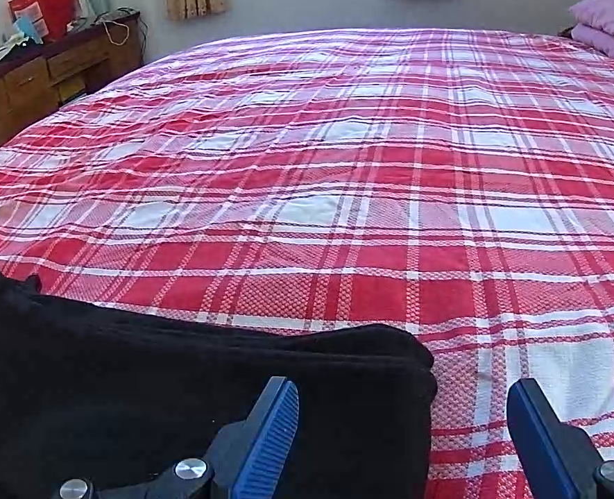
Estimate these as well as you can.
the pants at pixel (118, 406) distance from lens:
20 centimetres
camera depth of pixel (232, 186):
41 centimetres
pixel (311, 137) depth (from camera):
47 centimetres
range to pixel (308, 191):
37 centimetres
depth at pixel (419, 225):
31 centimetres
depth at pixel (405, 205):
34 centimetres
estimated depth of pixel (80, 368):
21 centimetres
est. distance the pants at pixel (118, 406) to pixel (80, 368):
4 centimetres
